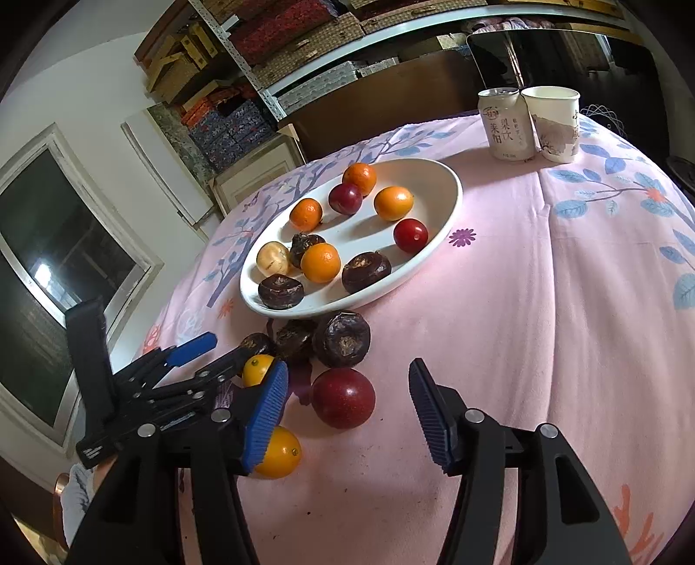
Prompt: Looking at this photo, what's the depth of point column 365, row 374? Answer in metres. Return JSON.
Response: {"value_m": 0.180}

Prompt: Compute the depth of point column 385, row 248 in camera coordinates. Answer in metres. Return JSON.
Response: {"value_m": 0.247}

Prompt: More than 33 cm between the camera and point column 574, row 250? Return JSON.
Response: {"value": false}

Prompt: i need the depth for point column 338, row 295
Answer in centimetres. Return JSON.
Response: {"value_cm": 23.1}

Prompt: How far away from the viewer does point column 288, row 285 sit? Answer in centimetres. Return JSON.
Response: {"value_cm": 23.9}

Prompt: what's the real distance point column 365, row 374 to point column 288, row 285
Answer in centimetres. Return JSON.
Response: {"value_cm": 11.0}

